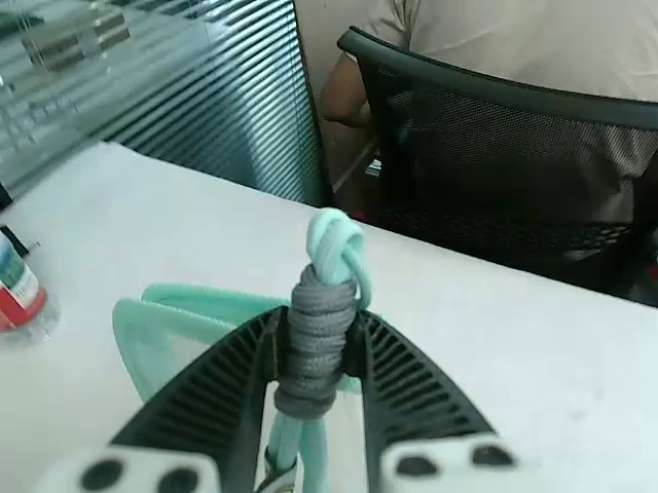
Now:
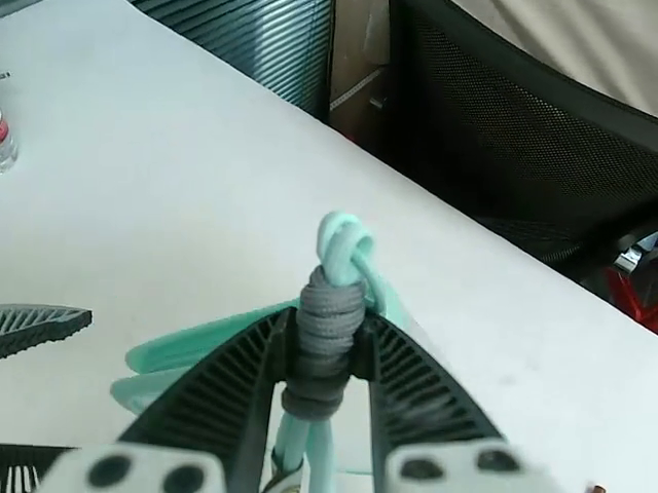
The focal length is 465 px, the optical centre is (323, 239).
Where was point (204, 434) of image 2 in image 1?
on the gripper
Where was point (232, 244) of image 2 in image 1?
hidden
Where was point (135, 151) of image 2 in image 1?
[159, 281]
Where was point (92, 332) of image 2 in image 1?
hidden
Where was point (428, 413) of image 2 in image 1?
on the gripper
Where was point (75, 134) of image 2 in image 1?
[104, 280]
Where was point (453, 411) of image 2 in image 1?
on the gripper
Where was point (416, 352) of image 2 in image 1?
on the gripper
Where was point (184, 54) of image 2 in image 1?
[187, 184]
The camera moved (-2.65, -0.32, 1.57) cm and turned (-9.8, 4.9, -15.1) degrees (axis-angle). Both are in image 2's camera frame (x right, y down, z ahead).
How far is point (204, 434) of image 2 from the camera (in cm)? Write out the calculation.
Same point in image 1: it moves with the camera, so can't triangulate
Depth ~ 8.7 cm
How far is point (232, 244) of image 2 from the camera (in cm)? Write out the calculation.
Same point in image 1: hidden, so can't triangulate
Depth ~ 46.8 cm
